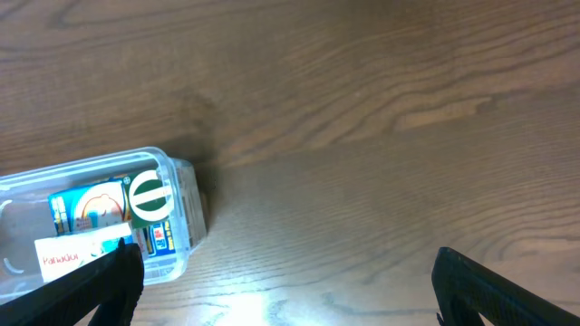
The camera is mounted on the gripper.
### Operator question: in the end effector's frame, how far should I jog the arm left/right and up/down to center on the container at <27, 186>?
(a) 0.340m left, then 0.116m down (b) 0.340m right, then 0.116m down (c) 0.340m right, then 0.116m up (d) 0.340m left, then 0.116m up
(a)

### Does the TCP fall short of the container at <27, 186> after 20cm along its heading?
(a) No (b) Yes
(b)

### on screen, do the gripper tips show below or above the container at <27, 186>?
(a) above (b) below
(b)

